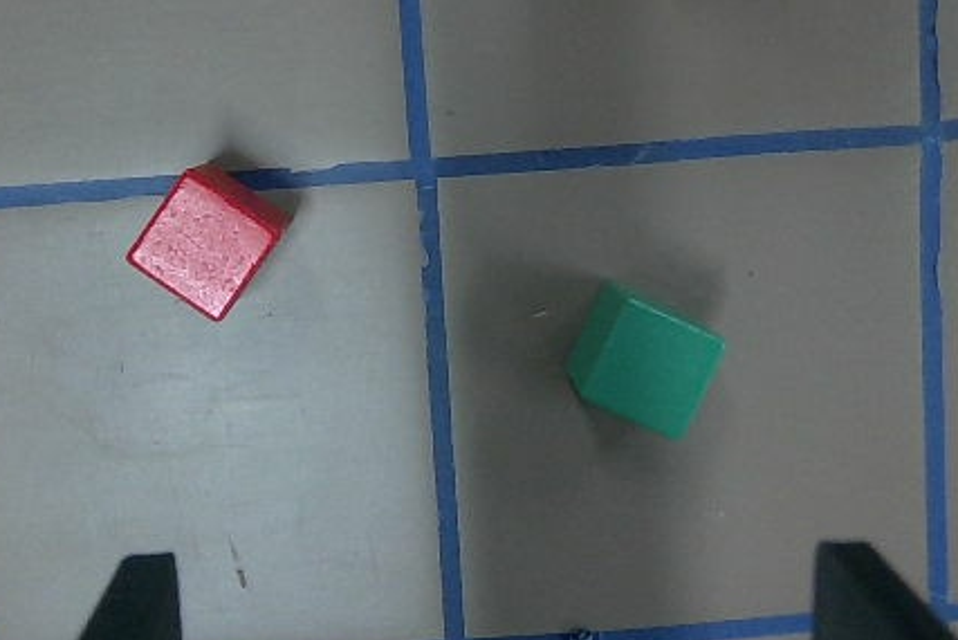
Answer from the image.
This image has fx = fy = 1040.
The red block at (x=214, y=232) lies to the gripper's left.
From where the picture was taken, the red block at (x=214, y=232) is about 0.439 m away.
